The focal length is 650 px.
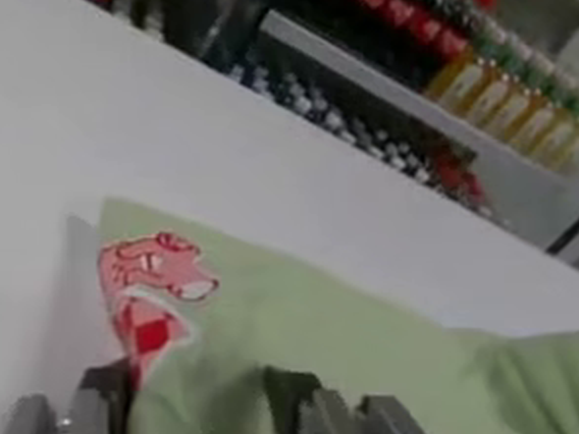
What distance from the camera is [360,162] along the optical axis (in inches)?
23.34

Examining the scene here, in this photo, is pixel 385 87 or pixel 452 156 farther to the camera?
pixel 452 156

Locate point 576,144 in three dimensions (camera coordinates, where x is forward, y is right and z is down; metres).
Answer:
(1.628, 0.636, -0.164)

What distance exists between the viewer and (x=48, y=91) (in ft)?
1.138

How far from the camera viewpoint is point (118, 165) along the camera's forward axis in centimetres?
33.6

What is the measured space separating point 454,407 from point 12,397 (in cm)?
24.6

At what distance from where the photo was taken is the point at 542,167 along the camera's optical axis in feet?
5.289

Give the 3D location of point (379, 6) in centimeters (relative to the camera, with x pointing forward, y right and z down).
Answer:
(132.9, 16.8, -40.9)

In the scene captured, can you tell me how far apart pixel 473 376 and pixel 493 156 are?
122.3 centimetres

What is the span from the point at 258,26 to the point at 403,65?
390 millimetres

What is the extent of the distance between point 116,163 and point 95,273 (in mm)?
93

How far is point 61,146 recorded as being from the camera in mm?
316

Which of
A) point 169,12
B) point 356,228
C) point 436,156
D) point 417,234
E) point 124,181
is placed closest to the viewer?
point 124,181

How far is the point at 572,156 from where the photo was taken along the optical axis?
5.395 feet

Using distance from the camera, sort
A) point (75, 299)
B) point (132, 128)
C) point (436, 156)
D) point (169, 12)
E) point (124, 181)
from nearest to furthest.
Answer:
point (75, 299) → point (124, 181) → point (132, 128) → point (169, 12) → point (436, 156)

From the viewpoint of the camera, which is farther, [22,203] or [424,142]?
[424,142]

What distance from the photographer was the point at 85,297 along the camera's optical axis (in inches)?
9.76

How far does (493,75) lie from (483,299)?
3.423 feet

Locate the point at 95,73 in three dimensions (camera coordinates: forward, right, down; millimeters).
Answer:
(401, -124, -92)

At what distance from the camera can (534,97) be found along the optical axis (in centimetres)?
152.9

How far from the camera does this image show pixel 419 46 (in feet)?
4.610

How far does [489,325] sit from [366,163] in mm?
176
